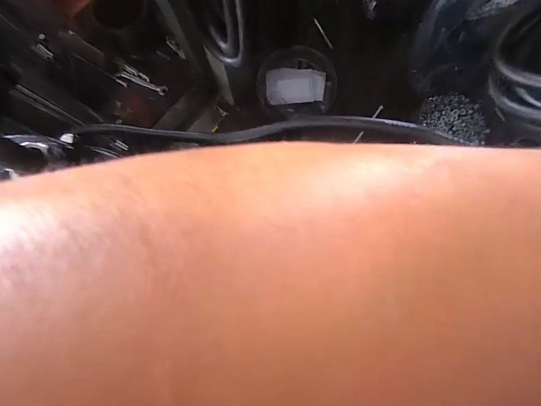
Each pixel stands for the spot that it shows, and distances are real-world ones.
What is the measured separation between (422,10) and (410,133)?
440mm

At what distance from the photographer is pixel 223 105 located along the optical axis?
52.2cm

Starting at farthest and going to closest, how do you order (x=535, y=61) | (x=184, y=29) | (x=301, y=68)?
(x=301, y=68)
(x=184, y=29)
(x=535, y=61)

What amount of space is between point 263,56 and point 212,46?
8.9 cm

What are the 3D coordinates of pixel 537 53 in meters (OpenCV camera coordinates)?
(0.125, -0.070, 0.134)

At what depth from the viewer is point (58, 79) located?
448 mm

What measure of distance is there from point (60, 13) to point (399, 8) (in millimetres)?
610

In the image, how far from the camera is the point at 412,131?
0.518 ft

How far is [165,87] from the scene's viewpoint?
1.744 feet

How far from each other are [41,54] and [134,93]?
15.5 centimetres

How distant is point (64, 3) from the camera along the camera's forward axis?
0.53 meters

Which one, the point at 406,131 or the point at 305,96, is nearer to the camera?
the point at 406,131

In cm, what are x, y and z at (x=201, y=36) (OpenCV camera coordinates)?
(-11.6, -27.8, 47.8)

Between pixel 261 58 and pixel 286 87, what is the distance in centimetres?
6.3

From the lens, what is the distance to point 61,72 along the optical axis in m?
0.45

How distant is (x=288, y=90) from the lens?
1.672 feet

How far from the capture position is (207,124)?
51.8 centimetres

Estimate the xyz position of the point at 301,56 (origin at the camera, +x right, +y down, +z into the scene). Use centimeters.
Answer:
(5.5, -25.8, 50.7)

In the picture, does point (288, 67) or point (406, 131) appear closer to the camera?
point (406, 131)

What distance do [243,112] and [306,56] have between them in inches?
5.80

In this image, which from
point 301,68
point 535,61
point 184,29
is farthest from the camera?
point 301,68

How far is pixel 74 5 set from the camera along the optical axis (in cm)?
54.9
